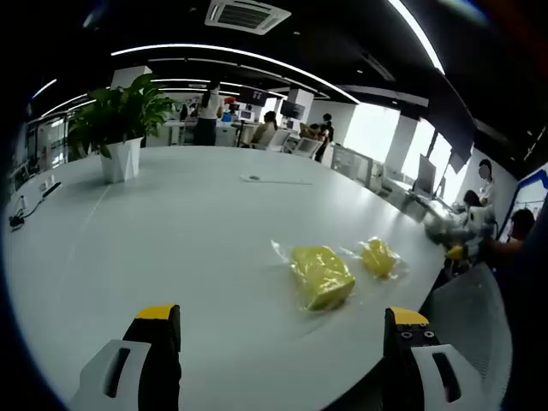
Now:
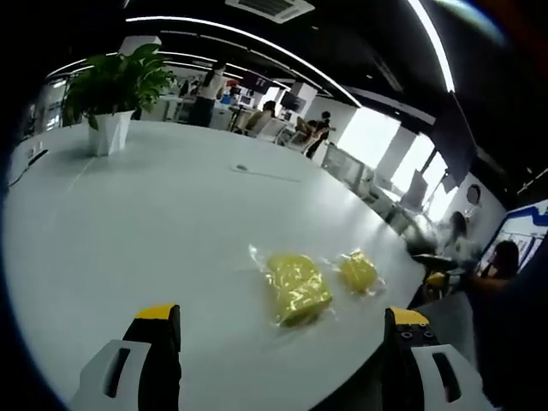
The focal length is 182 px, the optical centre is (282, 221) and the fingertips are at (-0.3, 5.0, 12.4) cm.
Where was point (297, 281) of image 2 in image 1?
[320, 268]
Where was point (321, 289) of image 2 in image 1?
[344, 273]
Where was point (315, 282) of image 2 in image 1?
[338, 268]
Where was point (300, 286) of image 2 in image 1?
[324, 272]
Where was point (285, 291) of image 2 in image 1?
[310, 277]
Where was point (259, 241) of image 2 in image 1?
[280, 239]
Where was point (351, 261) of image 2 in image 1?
[370, 248]
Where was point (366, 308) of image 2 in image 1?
[390, 291]
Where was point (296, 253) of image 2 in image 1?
[317, 244]
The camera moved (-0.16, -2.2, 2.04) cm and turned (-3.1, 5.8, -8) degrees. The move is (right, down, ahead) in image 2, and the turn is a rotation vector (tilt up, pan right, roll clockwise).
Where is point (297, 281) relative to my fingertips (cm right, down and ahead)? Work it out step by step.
In image 1: (320, 268)
Lens distortion: small
Corrected for the turn = (320, 268) rotated by (3.1, -5.8, 8) degrees = (295, 260)
Disparity in y = 260 - 281 = -21 px
Pixels from centre = 260 - 221 = 39 px
Depth = (focal length × move down - pixels from centre × move ahead) / disparity = (182 × (-2.2) - 39 × 2.04) / (-21) = (-400.4 - 79.56) / (-21) = -479.96 / (-21) = 22.9 cm
Right of the camera ≈ 1.9 cm
Down from the camera ≈ 7.9 cm
From the fingertips = (right, down, depth) - fingertips = (1.9, 7.9, 22.9) - (-0.3, 5.0, 12.4) = (2.2, 2.9, 10.5) cm
Between the fingers? no
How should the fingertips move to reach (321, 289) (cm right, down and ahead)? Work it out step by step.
In image 1: (344, 273)
Lens distortion: small
Corrected for the turn = (344, 273) rotated by (3.1, -5.8, 8) degrees = (317, 268)
Disparity in y = 268 - 289 = -21 px
Pixels from centre = 268 - 221 = 47 px
Depth = (focal length × move down - pixels from centre × move ahead) / disparity = (182 × (-2.2) - 47 × 2.04) / (-21) = (-400.4 - 95.88) / (-21) = -496.28 / (-21) = 23.6 cm
Right of the camera ≈ 5.4 cm
Down from the camera ≈ 9.6 cm
From the fingertips = (right, down, depth) - fingertips = (5.4, 9.6, 23.6) - (-0.3, 5.0, 12.4) = (5.7, 4.6, 11.2) cm
Between the fingers? no
